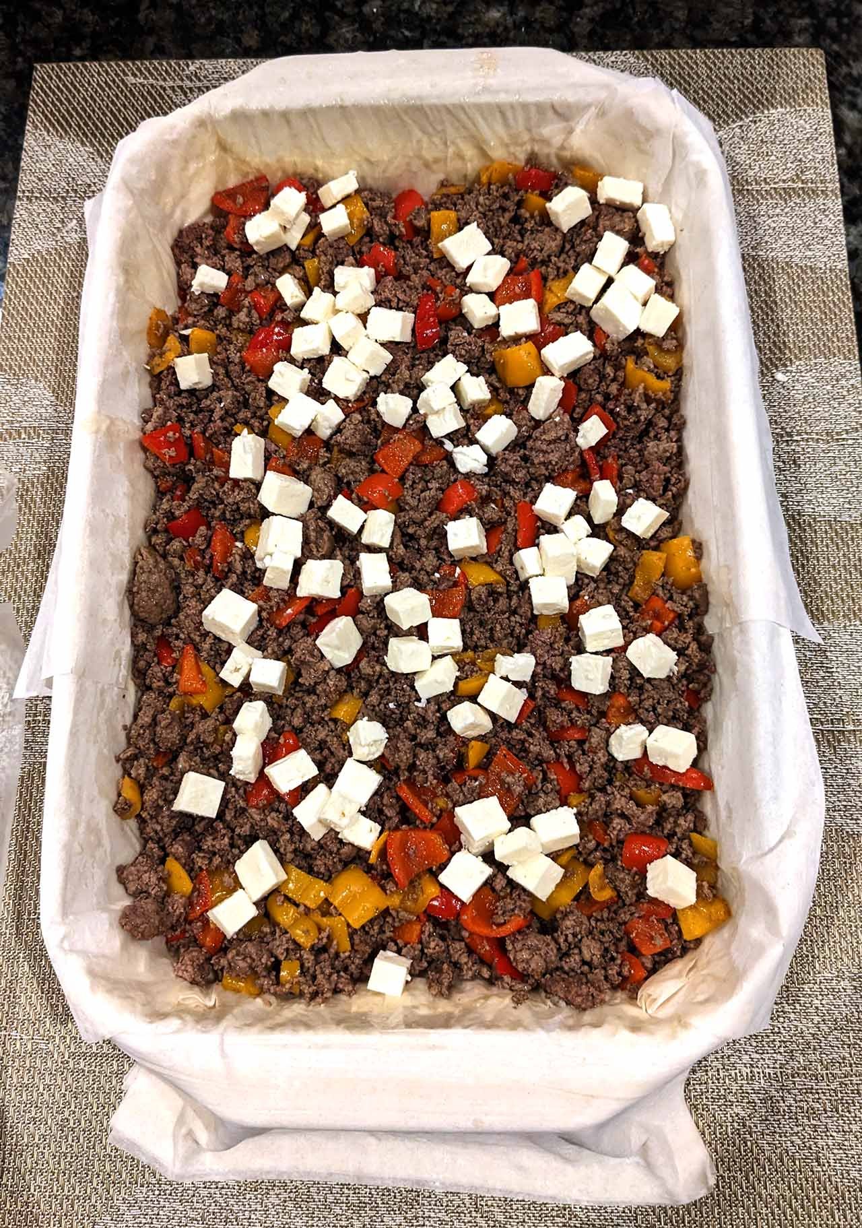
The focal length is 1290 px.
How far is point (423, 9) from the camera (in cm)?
53.8
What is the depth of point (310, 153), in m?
0.489
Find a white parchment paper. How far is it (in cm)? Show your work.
Location: (747, 704)
Endpoints: (420, 59), (454, 1185)
Apparent size = sqrt((454 - 420)^2 + (1185 - 59)^2) = 1127 px
Real size ≈ 36.7 cm
Depth = focal length * real size / apparent size = 1290 * 36.7 / 1127 = 42.0 cm
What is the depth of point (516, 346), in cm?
46.4
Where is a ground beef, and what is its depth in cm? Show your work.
Location: (417, 564)
Endpoints: (417, 207), (417, 975)
Apparent size = 975 - 207 = 768 px
Real size ≈ 26.1 cm
Depth = focal length * real size / apparent size = 1290 * 26.1 / 768 = 43.8 cm
